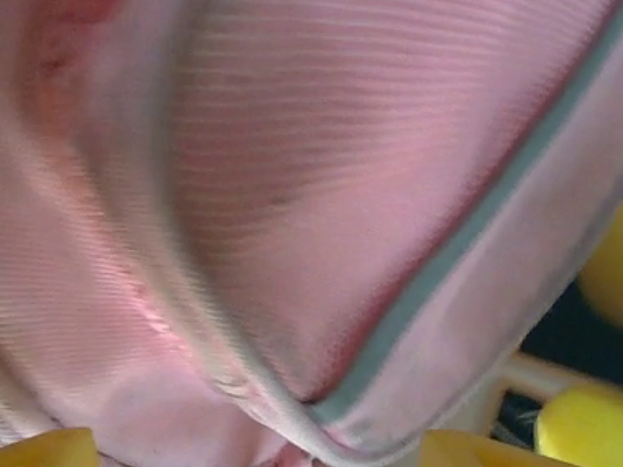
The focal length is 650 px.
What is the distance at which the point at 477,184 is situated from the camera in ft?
0.504

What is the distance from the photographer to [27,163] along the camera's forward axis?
3.42 inches

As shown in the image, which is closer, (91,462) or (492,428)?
(91,462)

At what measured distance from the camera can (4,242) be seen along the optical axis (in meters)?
0.089

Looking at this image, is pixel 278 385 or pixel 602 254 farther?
pixel 602 254

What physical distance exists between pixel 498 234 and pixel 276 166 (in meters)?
0.083

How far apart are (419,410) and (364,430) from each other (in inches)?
1.11

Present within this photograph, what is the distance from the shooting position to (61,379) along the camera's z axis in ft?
0.350

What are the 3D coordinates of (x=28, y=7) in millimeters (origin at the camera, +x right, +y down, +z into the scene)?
(-37, -29, 80)

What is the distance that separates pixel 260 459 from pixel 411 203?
82 millimetres

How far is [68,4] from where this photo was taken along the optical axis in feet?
0.267

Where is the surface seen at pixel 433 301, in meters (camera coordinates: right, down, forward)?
(0.026, 0.015, 0.147)

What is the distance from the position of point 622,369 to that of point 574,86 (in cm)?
69.2

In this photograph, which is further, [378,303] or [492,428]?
[492,428]

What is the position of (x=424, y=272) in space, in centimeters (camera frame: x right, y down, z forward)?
(2.4, 0.8, 14.3)

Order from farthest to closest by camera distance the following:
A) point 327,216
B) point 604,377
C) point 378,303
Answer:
point 604,377, point 378,303, point 327,216

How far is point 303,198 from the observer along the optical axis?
10.7 cm

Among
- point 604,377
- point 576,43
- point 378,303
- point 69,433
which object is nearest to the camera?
point 69,433

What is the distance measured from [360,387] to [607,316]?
29.27 inches

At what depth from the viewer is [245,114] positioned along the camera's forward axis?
9.4 centimetres

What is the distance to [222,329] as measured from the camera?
102 mm

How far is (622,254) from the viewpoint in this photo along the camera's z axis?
0.811m
